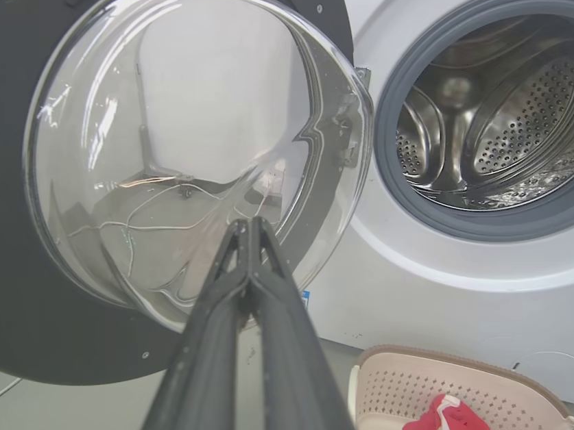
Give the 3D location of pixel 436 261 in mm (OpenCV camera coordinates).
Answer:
(243, 77, 574)

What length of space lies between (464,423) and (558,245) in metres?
0.30

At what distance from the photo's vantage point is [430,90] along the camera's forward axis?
2.614 feet

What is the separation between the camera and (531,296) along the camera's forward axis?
0.54 m

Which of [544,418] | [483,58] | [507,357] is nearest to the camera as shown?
[544,418]

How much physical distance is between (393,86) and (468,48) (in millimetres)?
374

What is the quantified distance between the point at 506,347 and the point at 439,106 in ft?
1.73

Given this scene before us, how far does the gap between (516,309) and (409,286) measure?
0.16 m

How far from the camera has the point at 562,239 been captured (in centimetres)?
51.1

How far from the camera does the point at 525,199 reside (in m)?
0.54

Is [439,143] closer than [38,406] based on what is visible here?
No

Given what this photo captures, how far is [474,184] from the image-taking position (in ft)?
2.87

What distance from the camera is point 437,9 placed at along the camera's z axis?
41.9 centimetres

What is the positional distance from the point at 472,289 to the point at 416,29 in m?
0.40

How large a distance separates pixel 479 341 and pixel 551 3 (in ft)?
1.68

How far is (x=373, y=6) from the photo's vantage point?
0.42 metres

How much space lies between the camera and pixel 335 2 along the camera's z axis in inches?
13.51

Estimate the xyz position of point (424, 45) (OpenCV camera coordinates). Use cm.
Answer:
(17.6, -21.9, 44.0)

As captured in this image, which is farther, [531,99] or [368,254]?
[531,99]

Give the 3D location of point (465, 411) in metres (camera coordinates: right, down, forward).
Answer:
(0.273, 0.304, 0.537)

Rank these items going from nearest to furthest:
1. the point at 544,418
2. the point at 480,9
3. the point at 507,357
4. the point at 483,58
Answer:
the point at 480,9
the point at 544,418
the point at 507,357
the point at 483,58

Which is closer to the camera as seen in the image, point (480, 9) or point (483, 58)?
point (480, 9)

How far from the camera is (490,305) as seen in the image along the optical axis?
22.38 inches
